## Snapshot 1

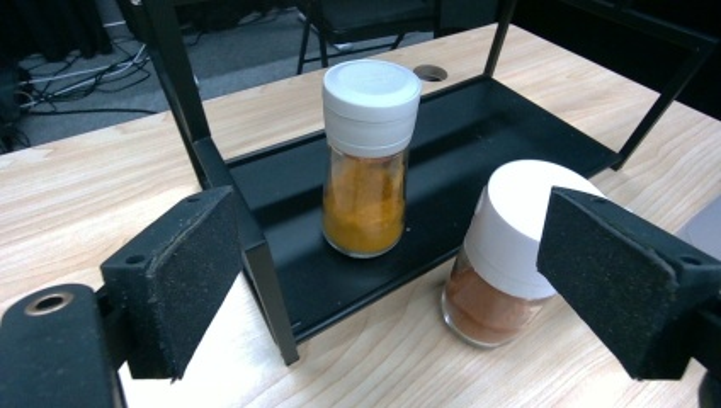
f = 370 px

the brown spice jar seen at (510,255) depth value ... 181 mm
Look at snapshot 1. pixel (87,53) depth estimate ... 1762 mm
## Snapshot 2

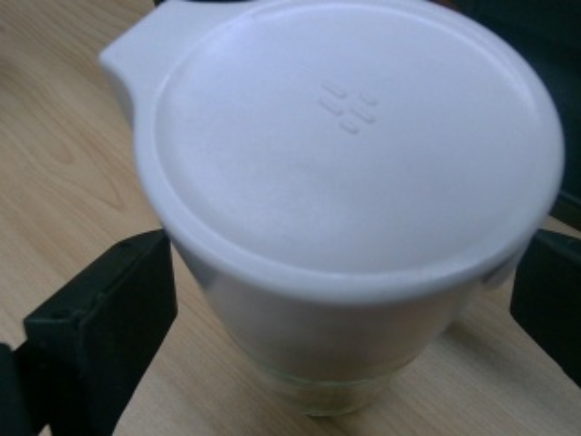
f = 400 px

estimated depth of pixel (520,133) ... 53 mm
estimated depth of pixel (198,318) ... 172 mm
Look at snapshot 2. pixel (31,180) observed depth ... 217 mm
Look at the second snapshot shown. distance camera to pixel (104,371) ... 66 mm
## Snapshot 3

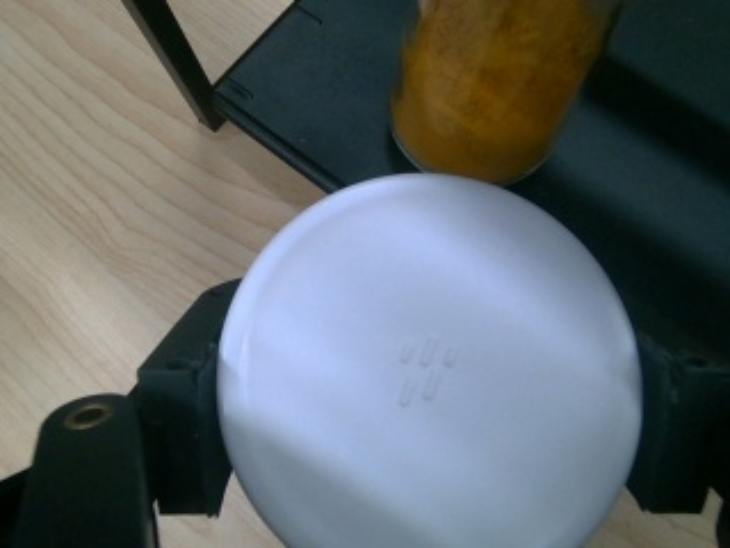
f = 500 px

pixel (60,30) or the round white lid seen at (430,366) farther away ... pixel (60,30)
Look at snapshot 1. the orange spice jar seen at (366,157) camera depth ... 218 mm
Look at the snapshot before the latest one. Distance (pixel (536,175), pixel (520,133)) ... 7 mm
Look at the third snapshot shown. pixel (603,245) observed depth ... 194 mm
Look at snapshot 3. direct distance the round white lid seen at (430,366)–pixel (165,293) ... 171 mm
